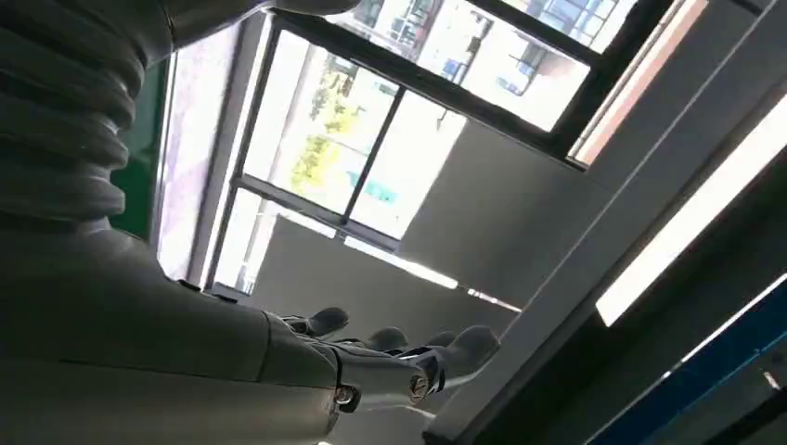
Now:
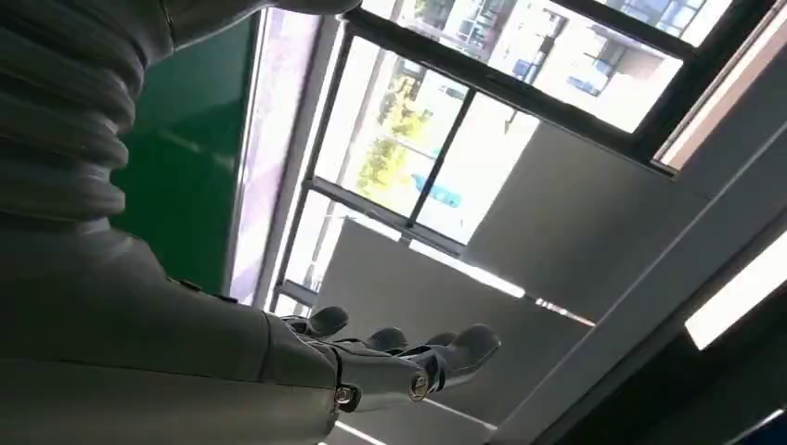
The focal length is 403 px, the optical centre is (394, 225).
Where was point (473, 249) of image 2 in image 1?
[407, 244]
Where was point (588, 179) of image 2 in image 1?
[512, 174]
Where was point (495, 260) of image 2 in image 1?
[428, 254]
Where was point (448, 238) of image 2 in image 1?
[383, 234]
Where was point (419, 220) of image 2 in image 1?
[352, 216]
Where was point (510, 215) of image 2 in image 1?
[442, 210]
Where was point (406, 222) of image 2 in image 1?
[340, 218]
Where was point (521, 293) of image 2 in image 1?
[454, 284]
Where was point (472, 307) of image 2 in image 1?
[408, 300]
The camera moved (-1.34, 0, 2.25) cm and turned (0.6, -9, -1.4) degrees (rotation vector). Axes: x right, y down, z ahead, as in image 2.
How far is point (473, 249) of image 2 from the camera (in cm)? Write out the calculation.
Match in image 1: (407, 244)
Lens distortion: small
With the camera's turn undone = (407, 244) rotated by (-0.6, 9, 1.4) degrees = (471, 250)
Disparity in x = 471 - 473 = -2 px, too small to triangulate
Depth by eye ≈ 302.8 cm
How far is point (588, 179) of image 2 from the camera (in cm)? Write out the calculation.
Match in image 1: (512, 174)
Lens distortion: small
With the camera's turn undone = (512, 174) rotated by (-0.6, 9, 1.4) degrees = (586, 179)
Disparity in x = 586 - 588 = -2 px, too small to triangulate
Depth by eye ≈ 270.4 cm
